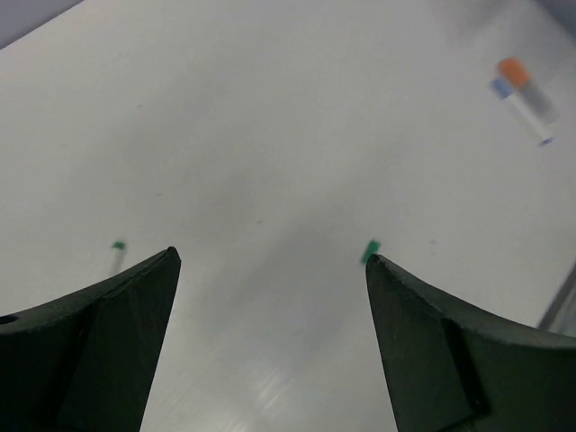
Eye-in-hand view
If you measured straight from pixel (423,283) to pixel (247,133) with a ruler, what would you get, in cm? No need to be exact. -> 36
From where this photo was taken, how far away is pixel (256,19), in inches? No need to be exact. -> 18
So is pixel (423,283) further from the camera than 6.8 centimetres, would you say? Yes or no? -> Yes.
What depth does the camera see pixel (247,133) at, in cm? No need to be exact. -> 43
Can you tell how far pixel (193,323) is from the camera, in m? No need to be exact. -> 0.37
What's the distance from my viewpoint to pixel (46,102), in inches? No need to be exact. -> 15
